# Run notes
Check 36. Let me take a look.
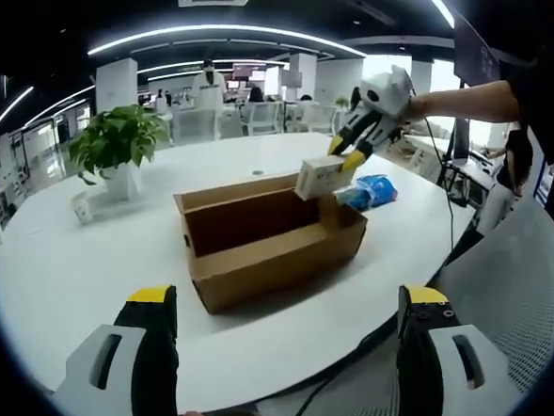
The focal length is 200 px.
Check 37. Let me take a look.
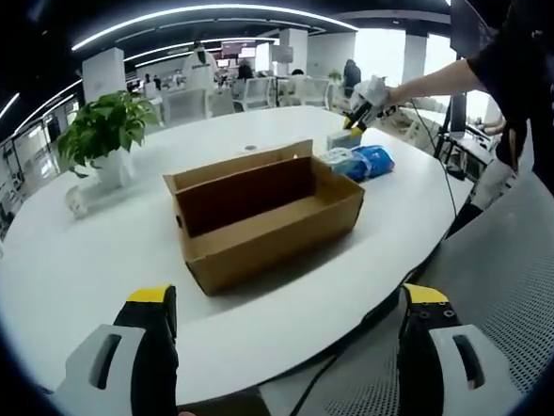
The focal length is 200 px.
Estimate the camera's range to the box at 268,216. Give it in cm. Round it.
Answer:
40 centimeters
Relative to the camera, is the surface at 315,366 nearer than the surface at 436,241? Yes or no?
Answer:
yes
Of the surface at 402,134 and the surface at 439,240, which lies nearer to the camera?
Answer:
the surface at 439,240
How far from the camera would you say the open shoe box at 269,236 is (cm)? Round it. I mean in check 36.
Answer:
42 centimeters
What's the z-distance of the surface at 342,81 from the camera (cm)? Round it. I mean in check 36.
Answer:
528 centimeters
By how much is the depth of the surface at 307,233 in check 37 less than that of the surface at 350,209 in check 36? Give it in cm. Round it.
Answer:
7 centimeters
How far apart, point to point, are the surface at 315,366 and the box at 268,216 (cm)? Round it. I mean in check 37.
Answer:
28 centimeters
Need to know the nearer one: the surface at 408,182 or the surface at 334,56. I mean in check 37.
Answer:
the surface at 408,182
